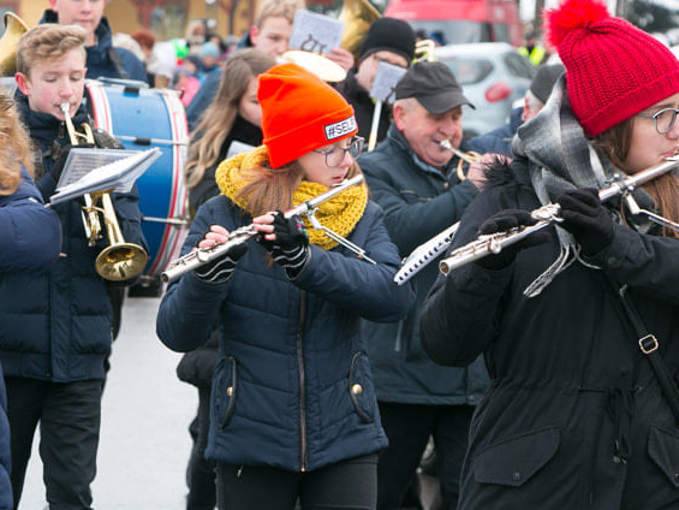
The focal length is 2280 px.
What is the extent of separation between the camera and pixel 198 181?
8.90 meters

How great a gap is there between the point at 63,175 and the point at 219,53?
26396 millimetres

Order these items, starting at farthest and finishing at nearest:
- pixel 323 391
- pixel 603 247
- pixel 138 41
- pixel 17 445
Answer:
pixel 138 41 → pixel 17 445 → pixel 323 391 → pixel 603 247

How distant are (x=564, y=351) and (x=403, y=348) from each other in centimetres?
305

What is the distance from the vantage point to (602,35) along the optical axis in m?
5.28

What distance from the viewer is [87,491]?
26.7ft

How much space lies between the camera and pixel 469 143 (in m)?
10.0

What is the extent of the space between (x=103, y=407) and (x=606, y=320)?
28.7 feet

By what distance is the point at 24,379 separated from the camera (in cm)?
794

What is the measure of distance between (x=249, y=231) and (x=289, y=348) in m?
0.54

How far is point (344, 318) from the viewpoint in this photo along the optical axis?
6525mm

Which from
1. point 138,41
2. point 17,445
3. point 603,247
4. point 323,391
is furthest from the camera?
point 138,41

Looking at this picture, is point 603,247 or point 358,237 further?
point 358,237

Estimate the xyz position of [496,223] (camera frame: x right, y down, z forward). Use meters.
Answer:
(0.33, -0.07, 4.83)

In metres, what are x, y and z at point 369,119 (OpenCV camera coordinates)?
(0.15, -0.65, 11.04)

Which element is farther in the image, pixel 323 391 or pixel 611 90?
pixel 323 391

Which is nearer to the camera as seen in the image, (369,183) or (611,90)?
(611,90)

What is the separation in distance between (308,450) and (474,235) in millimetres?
1188

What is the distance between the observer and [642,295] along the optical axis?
16.7ft

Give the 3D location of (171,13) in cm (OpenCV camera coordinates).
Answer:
(-512, -733, 6930)

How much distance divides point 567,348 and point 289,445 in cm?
138

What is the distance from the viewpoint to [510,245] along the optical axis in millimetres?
4863

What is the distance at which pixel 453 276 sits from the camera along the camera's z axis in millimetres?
5152
